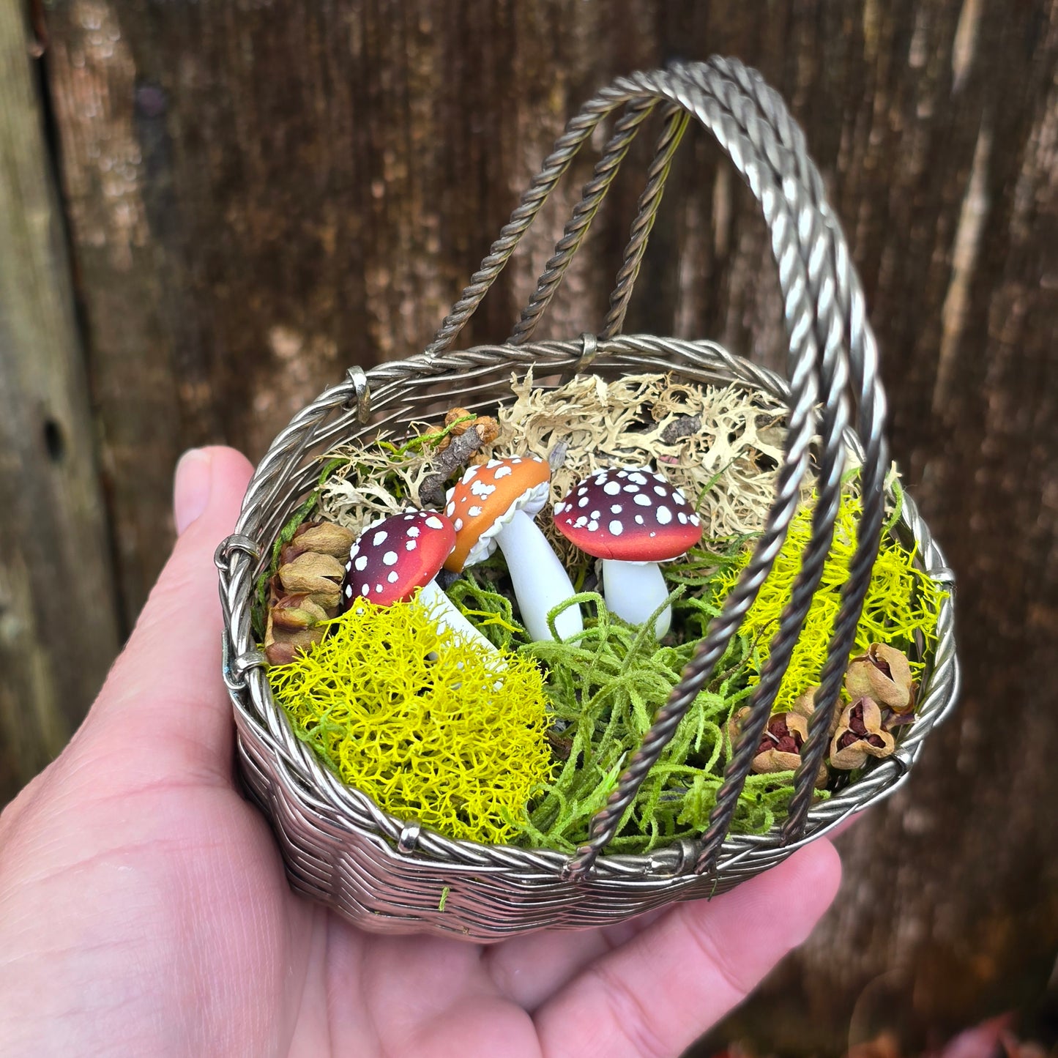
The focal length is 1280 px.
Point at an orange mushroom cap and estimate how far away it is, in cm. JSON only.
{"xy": [493, 504], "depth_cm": 21.1}
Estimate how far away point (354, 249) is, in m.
0.262
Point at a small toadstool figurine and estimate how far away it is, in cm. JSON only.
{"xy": [516, 534], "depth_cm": 22.3}
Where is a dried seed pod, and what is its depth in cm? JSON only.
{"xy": [779, 744], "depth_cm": 20.3}
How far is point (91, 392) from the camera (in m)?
0.273
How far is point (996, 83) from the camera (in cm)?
23.5
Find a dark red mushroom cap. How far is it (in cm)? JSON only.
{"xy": [629, 516], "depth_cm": 20.7}
